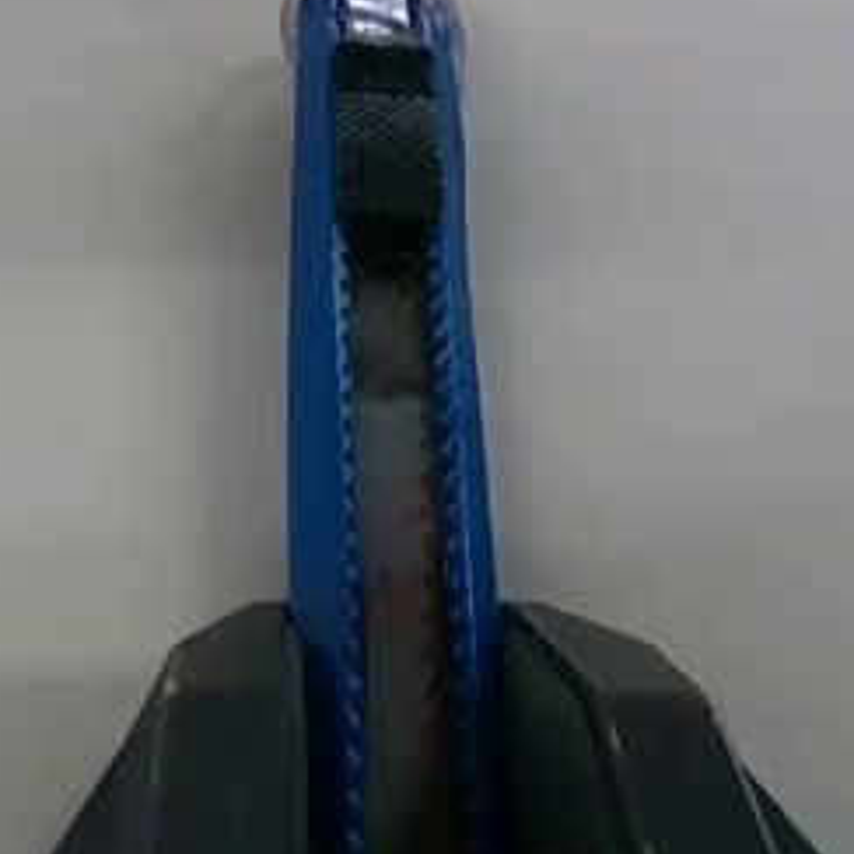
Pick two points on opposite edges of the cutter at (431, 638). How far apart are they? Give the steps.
Real span ≈ 1.3 cm
Edge pixels: (304, 647), (503, 634)
Span in pixels = √((503 - 304)² + (647 - 634)²) = 199 px
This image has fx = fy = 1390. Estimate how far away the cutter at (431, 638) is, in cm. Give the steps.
Depth = focal length × real span / span in pixels = 1390 × 1.3 / 199 = 9.1 cm
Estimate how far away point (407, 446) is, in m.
0.099
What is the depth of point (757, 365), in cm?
11.5
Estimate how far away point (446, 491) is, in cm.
9.7
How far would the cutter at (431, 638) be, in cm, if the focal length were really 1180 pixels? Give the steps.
Depth = focal length × real span / span in pixels = 1180 × 1.3 / 199 = 7.7 cm
